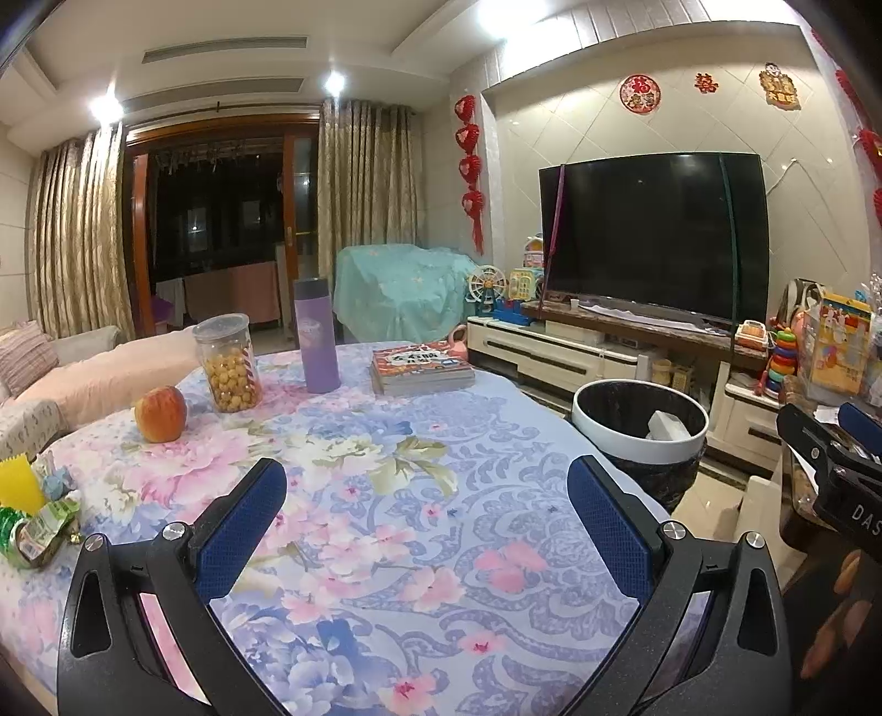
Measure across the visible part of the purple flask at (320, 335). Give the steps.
Real size ≈ 6.2 cm
Endpoints: (298, 338), (334, 334)
Apparent size = √((334 − 298)² + (338 − 334)²) = 36 px
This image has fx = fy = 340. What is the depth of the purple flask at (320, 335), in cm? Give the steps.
Distance from the camera = focal length × real size ÷ apparent size = 340 × 6.2 ÷ 36 = 58.6 cm
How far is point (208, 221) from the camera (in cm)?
285.2
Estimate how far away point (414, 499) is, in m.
0.302
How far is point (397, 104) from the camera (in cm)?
248.4
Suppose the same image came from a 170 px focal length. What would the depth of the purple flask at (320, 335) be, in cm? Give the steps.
Distance from the camera = focal length × real size ÷ apparent size = 170 × 6.2 ÷ 36 = 29.3 cm
